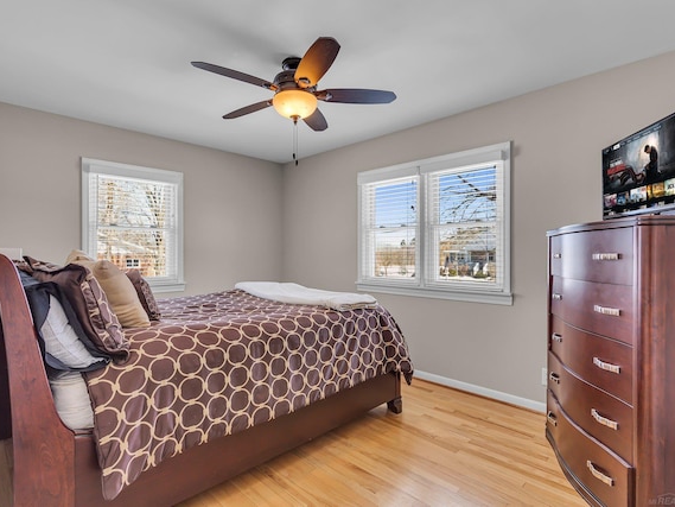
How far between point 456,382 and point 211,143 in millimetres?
3605

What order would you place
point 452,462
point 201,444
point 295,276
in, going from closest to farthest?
point 201,444 → point 452,462 → point 295,276

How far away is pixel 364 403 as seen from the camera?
2649 millimetres

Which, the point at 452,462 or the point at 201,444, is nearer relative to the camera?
the point at 201,444

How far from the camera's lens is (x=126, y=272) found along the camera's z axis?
7.04 feet

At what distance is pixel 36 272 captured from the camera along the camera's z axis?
5.29 feet

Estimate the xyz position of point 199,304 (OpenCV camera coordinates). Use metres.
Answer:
(-1.02, 0.38, 2.76)

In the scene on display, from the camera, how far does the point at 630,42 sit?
225cm

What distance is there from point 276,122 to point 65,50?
170 centimetres

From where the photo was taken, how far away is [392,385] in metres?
2.85

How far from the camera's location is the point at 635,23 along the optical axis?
2.06 m

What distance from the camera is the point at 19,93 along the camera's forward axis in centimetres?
290

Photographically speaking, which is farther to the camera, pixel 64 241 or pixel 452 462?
pixel 64 241

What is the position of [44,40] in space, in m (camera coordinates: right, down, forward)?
(-1.74, -1.26, 2.20)

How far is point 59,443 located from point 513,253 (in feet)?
10.2

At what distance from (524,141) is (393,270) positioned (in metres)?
1.72

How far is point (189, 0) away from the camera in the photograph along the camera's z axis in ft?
6.12

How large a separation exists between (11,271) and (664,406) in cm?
241

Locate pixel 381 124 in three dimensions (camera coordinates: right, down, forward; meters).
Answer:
(0.43, -1.27, 3.66)

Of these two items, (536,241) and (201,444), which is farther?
(536,241)

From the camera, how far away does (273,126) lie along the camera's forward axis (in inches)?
145

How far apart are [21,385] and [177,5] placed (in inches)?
73.4

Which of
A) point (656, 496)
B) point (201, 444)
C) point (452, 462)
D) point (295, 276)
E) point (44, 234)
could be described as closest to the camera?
point (656, 496)
